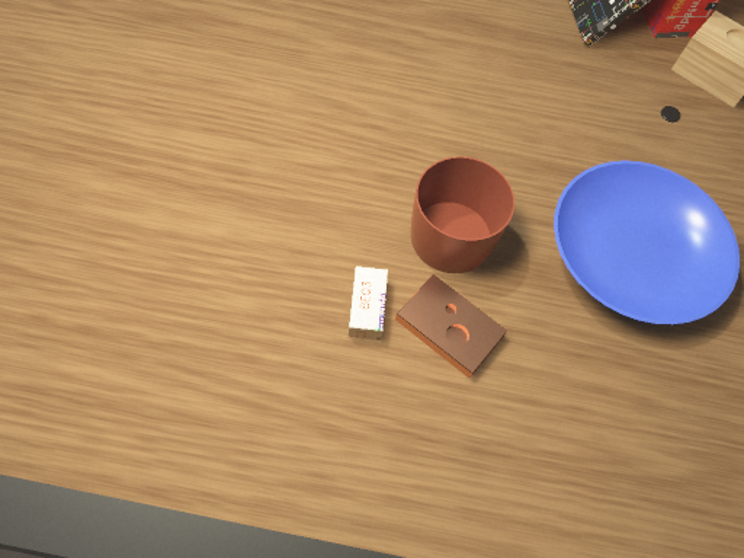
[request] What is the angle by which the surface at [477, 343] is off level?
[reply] About 1°
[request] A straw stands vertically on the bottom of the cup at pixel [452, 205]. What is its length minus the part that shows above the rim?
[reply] About 5.7 centimetres
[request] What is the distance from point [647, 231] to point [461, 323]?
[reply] About 18.9 centimetres
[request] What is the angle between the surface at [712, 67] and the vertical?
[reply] About 0°
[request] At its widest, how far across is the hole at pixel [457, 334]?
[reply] About 1.7 centimetres
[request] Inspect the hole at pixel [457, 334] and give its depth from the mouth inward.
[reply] About 0.6 centimetres
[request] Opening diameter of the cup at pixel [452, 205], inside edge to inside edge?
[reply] About 7.2 centimetres
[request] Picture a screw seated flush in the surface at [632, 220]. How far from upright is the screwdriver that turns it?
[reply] About 0°
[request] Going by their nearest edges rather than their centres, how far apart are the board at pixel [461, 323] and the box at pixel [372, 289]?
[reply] About 1.0 centimetres
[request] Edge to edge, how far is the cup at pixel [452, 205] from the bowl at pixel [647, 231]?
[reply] About 4.1 centimetres
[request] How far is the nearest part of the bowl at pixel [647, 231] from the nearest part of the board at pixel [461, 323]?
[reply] About 6.5 centimetres
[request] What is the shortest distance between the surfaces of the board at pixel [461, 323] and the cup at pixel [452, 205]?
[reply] About 0.9 centimetres
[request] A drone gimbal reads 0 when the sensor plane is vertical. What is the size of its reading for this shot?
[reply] About 63°
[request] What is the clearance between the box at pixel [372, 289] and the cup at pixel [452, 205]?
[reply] About 3.3 centimetres
